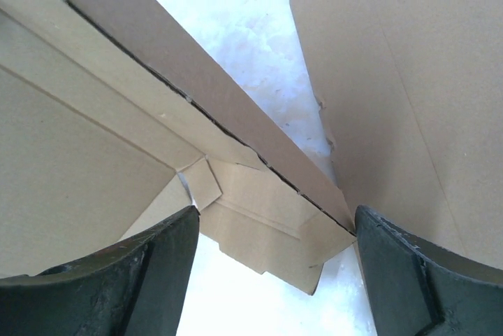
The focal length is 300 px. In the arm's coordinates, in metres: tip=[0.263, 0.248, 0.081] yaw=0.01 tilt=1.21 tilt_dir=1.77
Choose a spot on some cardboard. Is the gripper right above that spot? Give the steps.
Cardboard: at (446, 80)
Where the gripper would land: (305, 221)
Gap right in the image ≈ 0.090 m
Gap up in the image ≈ 0.088 m
Image right, in the arm's axes = (cos(yaw), sin(yaw)) = (cos(0.01), sin(0.01)) = (1.000, 0.010)
Image up, in the arm's axes = (-sin(yaw), cos(yaw)) = (-0.010, 1.000)
Move = gap right × image right + gap up × image up = 0.090 × (1.000, 0.010) + 0.088 × (-0.010, 1.000) = (0.089, 0.089) m
New position = tip + move = (0.263, 0.248) + (0.089, 0.089) = (0.352, 0.337) m
Distance to move = √(0.089² + 0.089²) = 0.126 m
Lined up (within 0.02 m)? 0.126 ≥ 0.02, so no
